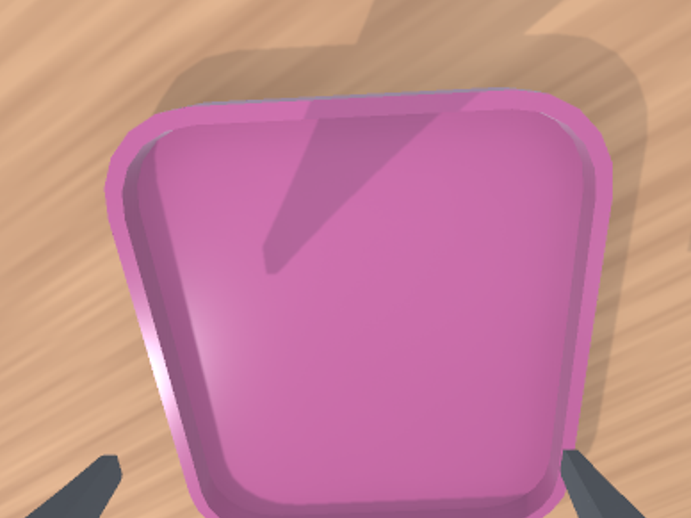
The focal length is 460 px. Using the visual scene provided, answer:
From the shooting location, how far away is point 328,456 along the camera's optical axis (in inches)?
5.73

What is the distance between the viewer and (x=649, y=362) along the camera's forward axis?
128mm

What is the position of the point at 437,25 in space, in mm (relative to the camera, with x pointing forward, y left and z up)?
(98, -20, 50)

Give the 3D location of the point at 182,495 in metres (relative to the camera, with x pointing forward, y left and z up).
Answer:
(0.160, 0.054, -0.079)

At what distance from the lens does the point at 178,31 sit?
103 mm

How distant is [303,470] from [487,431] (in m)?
0.06

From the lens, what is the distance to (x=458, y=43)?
0.324 feet

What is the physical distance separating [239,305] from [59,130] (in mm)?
58

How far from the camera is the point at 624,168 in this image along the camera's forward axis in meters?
0.11

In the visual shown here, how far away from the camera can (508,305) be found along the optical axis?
0.12m

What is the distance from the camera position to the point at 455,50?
99 mm

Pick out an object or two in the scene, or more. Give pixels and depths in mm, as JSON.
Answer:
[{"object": "tray", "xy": [367, 305], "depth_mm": 123}]

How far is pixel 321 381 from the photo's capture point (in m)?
0.13
